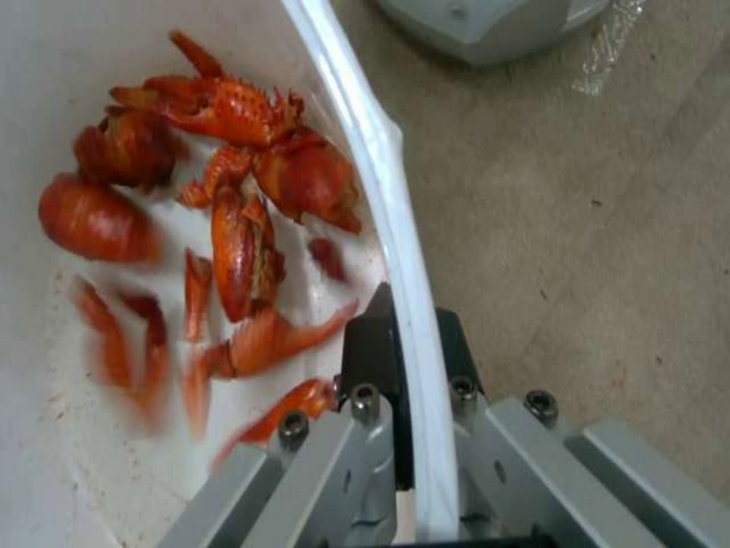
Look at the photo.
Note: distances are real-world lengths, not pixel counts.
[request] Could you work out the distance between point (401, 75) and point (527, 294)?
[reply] ~41.4 centimetres.
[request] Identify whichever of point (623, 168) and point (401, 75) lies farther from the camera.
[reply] Point (401, 75).
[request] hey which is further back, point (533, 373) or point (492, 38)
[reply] Point (533, 373).
